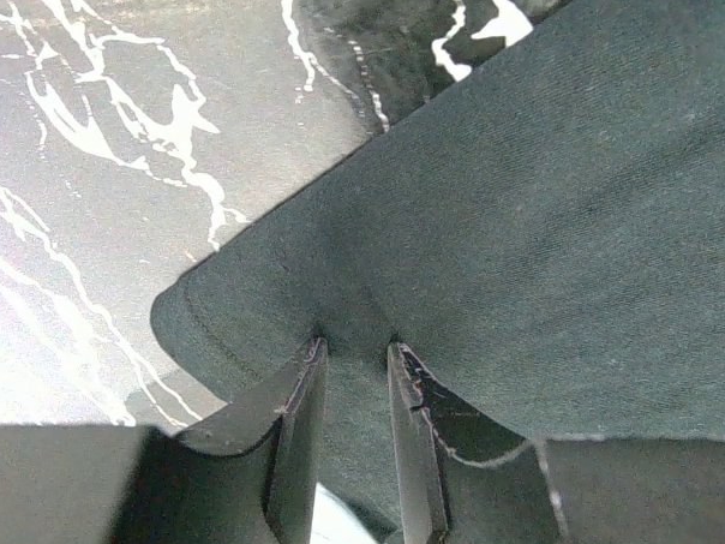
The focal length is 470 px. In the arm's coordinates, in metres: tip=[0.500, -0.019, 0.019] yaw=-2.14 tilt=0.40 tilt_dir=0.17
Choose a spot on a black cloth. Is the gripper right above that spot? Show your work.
Black cloth: pixel (541, 232)
Where the gripper would land: (359, 346)
Gap right in the image ≈ 0.047 m
Gap up in the image ≈ 0.048 m
Image right, in the arm's axes = (cos(yaw), sin(yaw)) = (cos(-2.14), sin(-2.14)) = (-0.539, -0.842)
Image up, in the arm's axes = (-sin(yaw), cos(yaw)) = (0.842, -0.539)
Move = gap right · image right + gap up · image up = 0.047 · (-0.539, -0.842) + 0.048 · (0.842, -0.539) = (0.015, -0.065) m
Goal = tip + move = (0.500, -0.019) + (0.015, -0.065) = (0.515, -0.084) m
Distance to move = √(0.015² + (-0.065)²) = 0.067 m
Lined up (within 0.02 m)? 0.067 ≥ 0.02, so no
